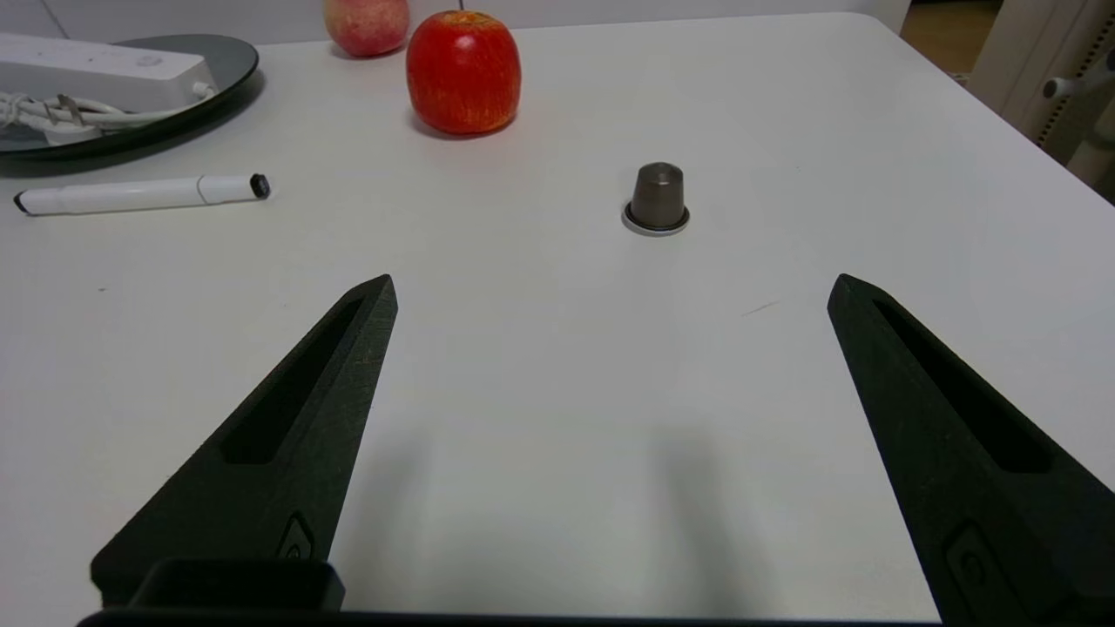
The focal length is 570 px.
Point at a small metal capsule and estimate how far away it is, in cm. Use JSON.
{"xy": [658, 199], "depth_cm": 28.4}
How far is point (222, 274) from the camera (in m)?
0.282
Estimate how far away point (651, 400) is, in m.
0.213
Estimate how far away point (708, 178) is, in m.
0.333
